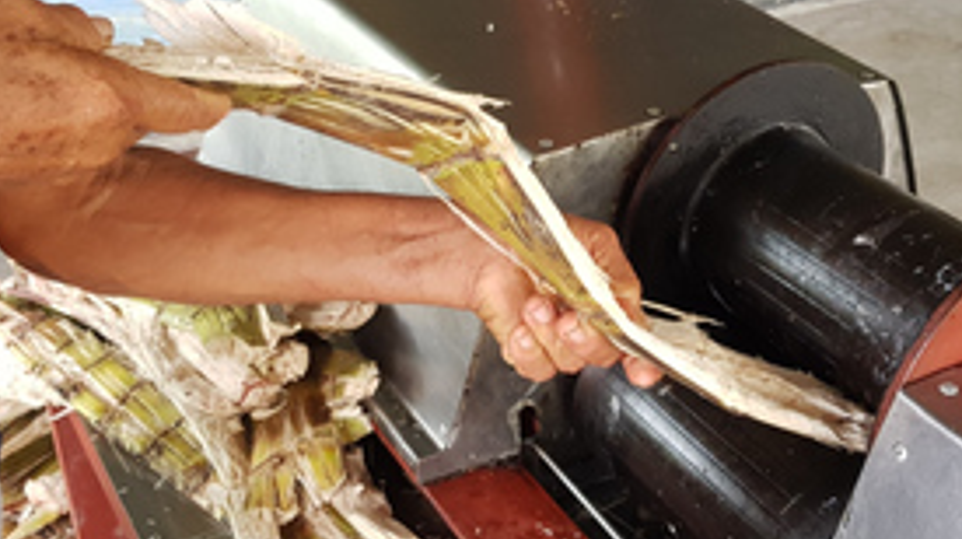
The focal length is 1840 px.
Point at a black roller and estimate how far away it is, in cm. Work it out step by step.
Position in the image: (795, 229)
Endpoints: (673, 131), (921, 327)
Size in the image = sqrt((921 - 673)^2 + (327 - 131)^2) = 316 px
Actual size ≈ 17.3 cm
Distance from the camera = focal length * actual size / size in the image = 1840 * 17.3 / 316 = 100.7 cm
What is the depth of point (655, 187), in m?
1.026
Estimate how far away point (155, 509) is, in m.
1.188
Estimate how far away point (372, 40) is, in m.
1.096
